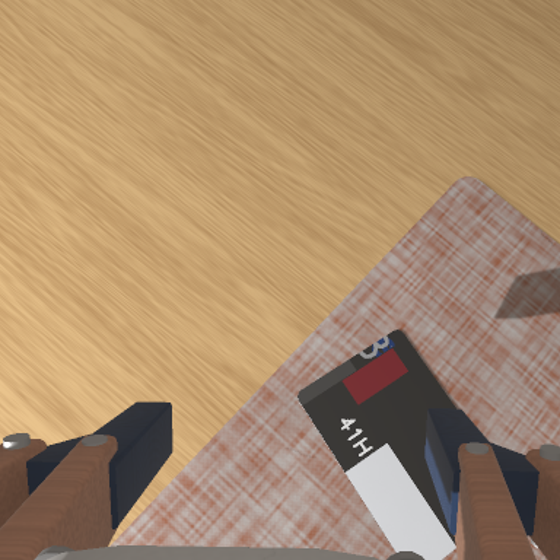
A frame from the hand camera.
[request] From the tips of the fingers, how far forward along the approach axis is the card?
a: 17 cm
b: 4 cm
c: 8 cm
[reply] c
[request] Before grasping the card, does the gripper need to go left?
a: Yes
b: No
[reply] b
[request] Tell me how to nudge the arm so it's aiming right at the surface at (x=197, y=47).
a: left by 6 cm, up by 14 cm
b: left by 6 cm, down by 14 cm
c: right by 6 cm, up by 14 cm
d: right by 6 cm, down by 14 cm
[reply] a
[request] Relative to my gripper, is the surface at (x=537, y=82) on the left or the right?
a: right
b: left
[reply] a
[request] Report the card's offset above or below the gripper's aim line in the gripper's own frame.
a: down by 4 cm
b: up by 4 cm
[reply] a
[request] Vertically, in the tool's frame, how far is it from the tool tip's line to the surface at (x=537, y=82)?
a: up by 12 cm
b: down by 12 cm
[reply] a
